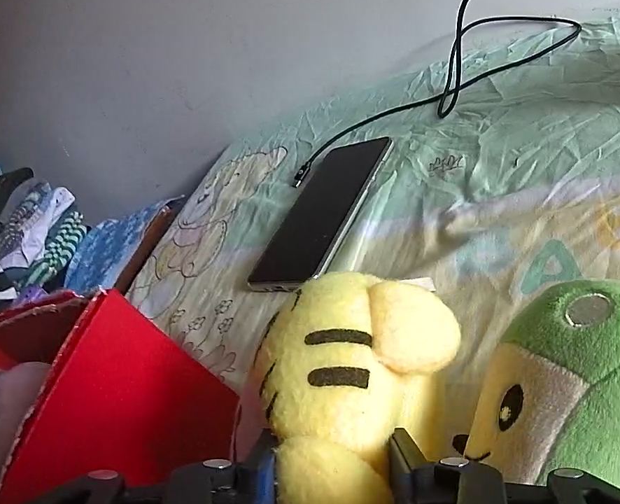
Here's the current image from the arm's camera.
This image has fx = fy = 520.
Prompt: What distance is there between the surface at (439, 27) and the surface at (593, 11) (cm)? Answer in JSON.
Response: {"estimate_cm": 16.9}

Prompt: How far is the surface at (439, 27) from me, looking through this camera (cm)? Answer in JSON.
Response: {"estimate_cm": 51.7}

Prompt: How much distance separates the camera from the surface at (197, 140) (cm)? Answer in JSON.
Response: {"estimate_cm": 78.6}

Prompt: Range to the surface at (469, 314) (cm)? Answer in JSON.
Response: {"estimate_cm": 27.5}

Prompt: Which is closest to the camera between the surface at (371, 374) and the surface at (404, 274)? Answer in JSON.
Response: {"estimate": "surface at (371, 374)"}

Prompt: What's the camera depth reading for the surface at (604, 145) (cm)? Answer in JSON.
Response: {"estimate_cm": 30.1}

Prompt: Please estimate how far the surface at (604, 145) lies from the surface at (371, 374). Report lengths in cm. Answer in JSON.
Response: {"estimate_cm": 27.0}

